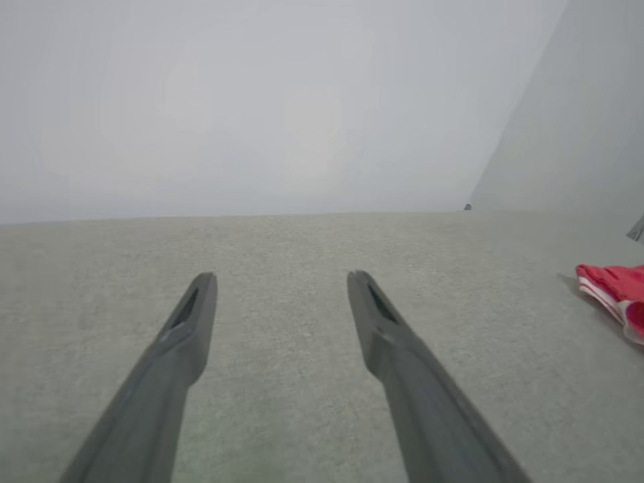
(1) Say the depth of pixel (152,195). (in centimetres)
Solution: Roughly 42.9 cm
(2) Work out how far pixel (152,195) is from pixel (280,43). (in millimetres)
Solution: Roughly 257 mm
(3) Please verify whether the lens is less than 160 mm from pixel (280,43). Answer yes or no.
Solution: No
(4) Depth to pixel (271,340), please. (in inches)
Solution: Roughly 8.0 in
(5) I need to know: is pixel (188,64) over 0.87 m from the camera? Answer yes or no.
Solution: No
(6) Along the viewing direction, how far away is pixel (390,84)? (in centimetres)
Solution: Roughly 47.7 cm
